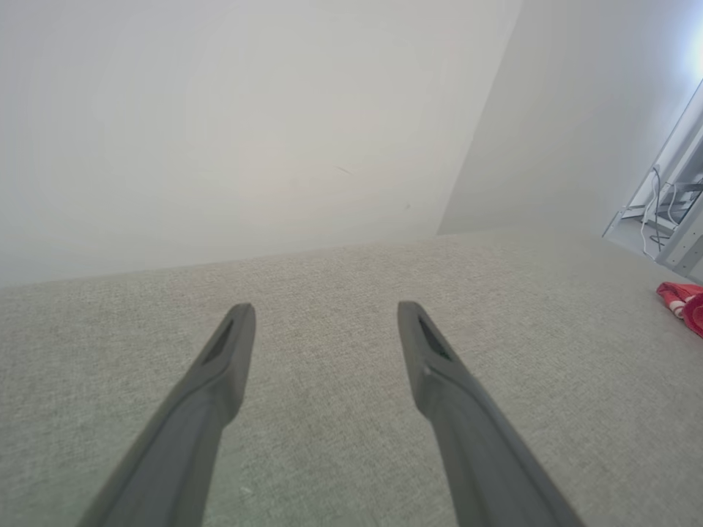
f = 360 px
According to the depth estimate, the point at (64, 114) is 32.3 centimeters from the camera.
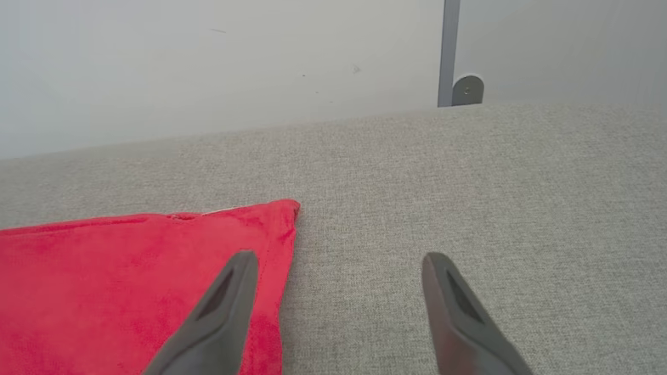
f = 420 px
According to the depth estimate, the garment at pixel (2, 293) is 22.5 centimeters from the camera.
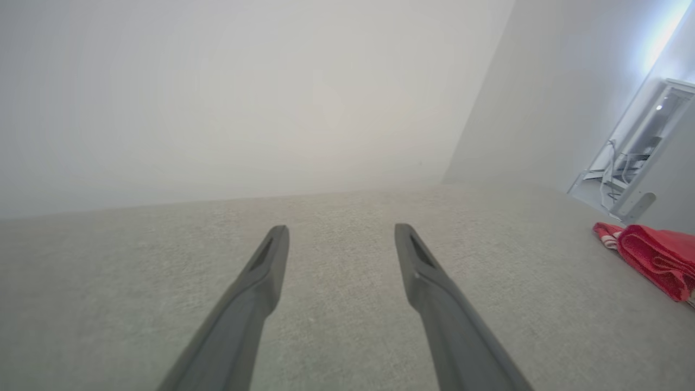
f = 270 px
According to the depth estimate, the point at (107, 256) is 20.1 centimeters from the camera.
